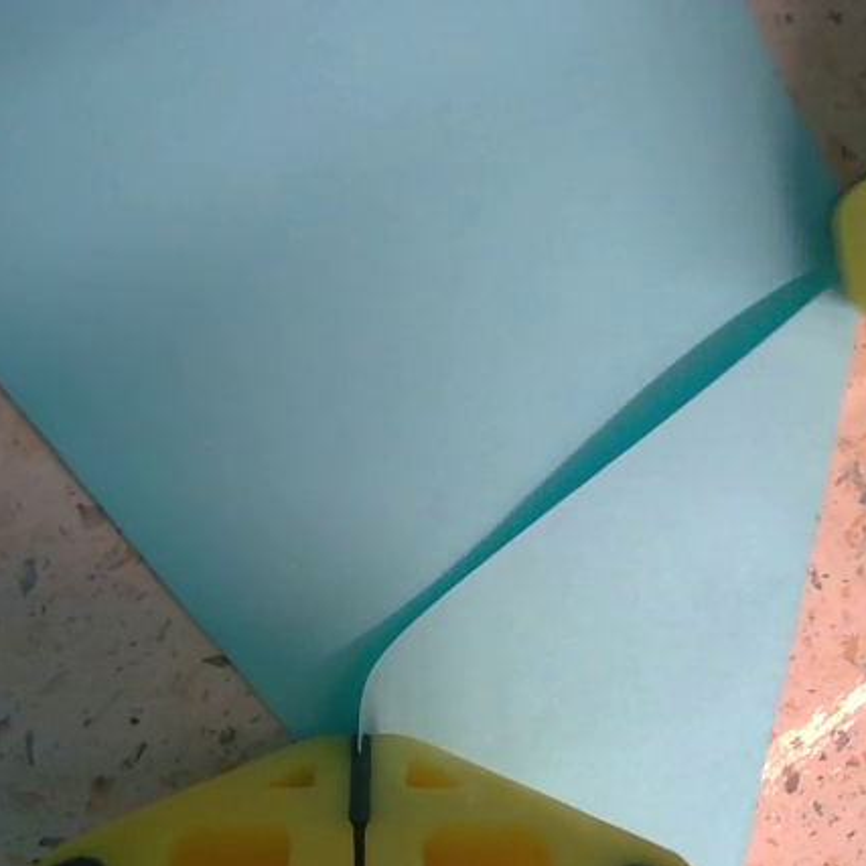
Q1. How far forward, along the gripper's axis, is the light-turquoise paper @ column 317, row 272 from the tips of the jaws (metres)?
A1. Estimated 0.020 m.

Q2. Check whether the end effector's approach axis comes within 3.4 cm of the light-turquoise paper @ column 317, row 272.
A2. No.

